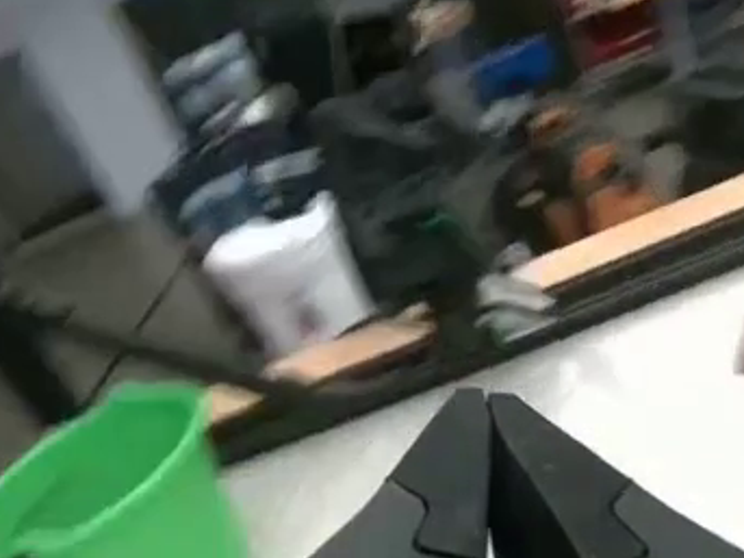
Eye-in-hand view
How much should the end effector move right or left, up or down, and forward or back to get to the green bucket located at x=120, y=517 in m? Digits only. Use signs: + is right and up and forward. [-0.179, -0.199, 0.228]
